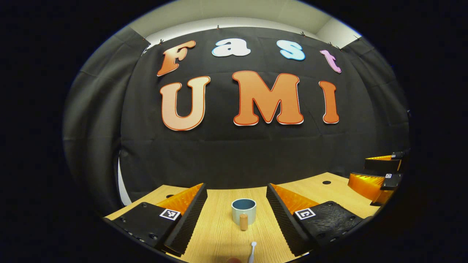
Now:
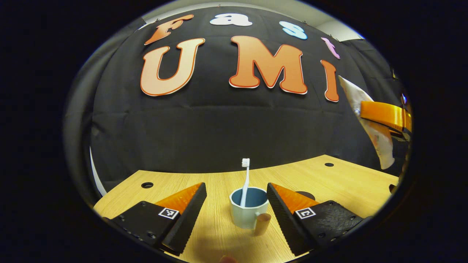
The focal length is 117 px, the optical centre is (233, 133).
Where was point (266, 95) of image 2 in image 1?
[265, 129]
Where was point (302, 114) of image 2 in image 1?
[303, 141]
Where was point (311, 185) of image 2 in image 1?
hidden
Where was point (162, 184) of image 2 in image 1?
hidden
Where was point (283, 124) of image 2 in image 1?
[282, 154]
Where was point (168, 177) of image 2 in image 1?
hidden
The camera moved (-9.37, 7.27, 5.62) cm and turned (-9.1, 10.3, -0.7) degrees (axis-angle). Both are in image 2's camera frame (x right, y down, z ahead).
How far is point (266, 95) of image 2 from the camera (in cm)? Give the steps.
Same point in image 1: (265, 129)
Lens distortion: too large to triangulate
Estimated depth ≈ 44.4 cm
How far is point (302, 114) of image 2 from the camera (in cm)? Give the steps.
Same point in image 1: (303, 141)
Lens distortion: too large to triangulate
Estimated depth ≈ 50.6 cm
